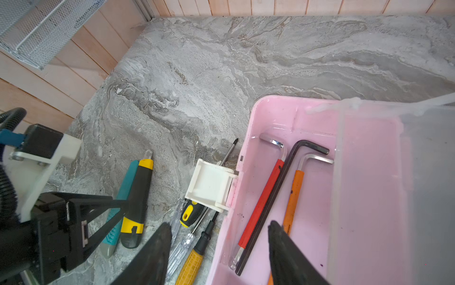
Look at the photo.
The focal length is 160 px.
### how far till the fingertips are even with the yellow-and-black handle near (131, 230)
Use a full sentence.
The gripper's remaining advance to be level with the yellow-and-black handle near (131, 230) is 11.2 cm.

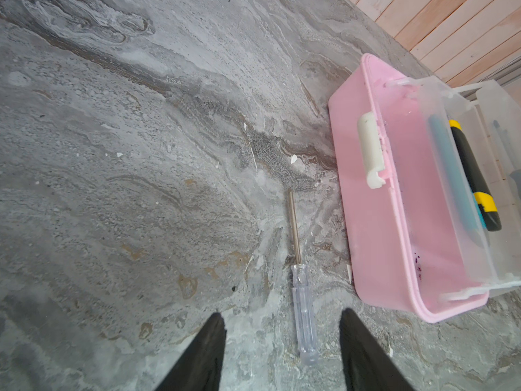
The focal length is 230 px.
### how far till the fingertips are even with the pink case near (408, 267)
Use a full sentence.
The gripper's remaining advance to be level with the pink case near (408, 267) is 8.7 cm.

